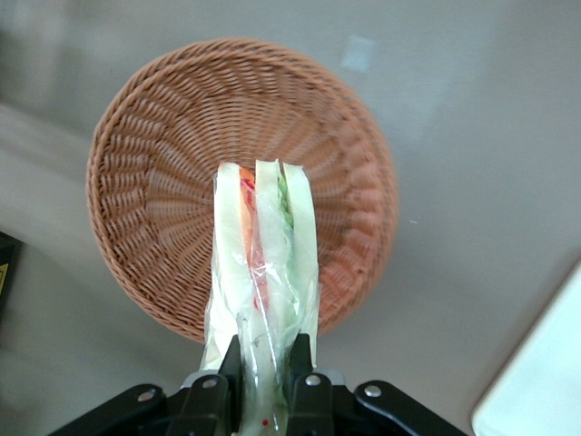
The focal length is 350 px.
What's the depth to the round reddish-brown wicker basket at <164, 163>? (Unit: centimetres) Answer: ~36.4 centimetres.
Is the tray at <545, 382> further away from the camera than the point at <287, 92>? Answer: Yes.
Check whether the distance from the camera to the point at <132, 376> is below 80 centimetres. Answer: Yes.
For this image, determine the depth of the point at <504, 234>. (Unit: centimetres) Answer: ~36.6 centimetres.
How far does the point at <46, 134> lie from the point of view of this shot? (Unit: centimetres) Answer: ~38.4 centimetres.
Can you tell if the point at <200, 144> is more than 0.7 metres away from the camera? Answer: No.
